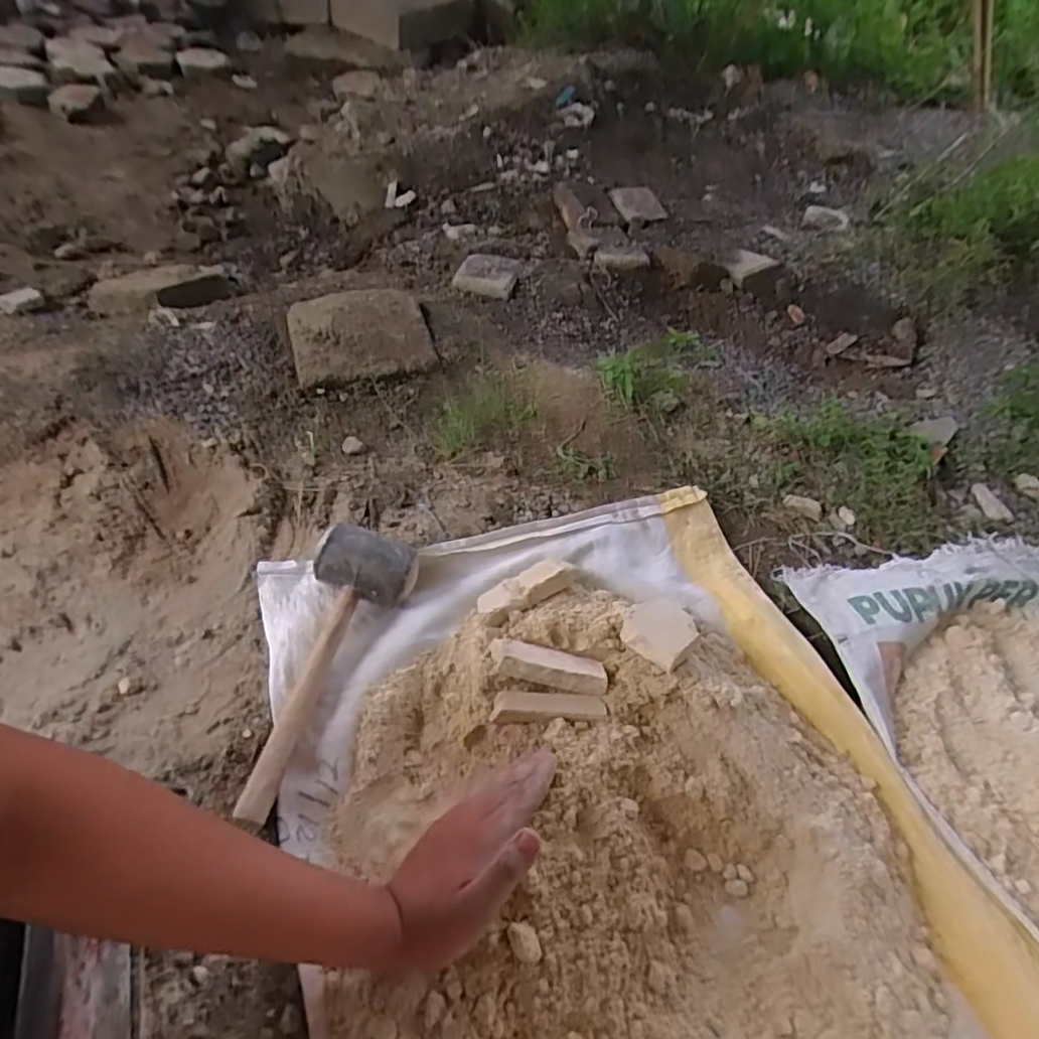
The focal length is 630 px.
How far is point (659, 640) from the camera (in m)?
0.598
